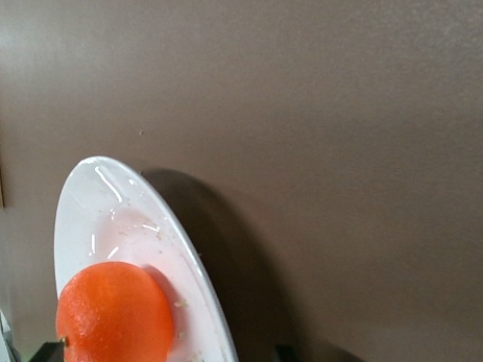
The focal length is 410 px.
Suppose the orange located at (115, 323) gets bumped leftward in the photo. Does that move it toward the centre? -> no
Which way should the gripper drift, left or right, to steer clear of the orange located at (115, 323)? -> right
